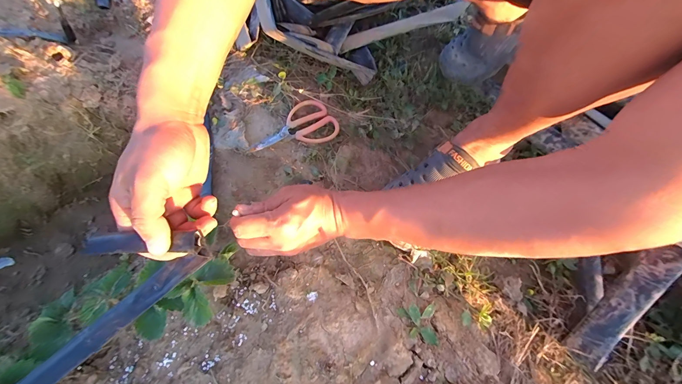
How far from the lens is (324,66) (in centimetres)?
60.6

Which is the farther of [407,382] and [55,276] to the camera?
[55,276]

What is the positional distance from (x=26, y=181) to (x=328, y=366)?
0.660 meters

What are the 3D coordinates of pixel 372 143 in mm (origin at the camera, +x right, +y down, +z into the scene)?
(57, -88, 527)

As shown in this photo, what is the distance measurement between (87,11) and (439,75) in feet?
2.616

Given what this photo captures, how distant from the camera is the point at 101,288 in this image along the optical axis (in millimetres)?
342

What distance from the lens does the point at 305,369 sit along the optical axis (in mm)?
317

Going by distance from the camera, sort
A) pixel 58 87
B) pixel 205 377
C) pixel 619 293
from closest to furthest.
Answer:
pixel 205 377 → pixel 619 293 → pixel 58 87

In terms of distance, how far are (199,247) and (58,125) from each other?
1.661ft

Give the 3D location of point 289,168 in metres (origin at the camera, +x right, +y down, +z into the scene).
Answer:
(-0.086, -0.040, 0.481)

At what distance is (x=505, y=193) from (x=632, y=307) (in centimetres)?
28.7

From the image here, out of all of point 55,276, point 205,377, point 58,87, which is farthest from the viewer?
point 55,276

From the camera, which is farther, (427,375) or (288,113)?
(288,113)

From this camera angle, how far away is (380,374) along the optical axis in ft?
1.044

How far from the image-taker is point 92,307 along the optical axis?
0.329 meters

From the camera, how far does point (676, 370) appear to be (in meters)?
0.379

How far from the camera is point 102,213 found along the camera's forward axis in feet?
2.011

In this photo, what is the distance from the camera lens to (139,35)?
63.4 centimetres

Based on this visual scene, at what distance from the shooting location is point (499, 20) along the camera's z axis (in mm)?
527

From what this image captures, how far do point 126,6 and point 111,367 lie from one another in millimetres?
759

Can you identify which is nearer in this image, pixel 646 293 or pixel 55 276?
pixel 646 293

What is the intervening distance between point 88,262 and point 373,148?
0.618 metres

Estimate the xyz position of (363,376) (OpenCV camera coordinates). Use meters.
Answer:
(0.025, 0.204, 0.318)
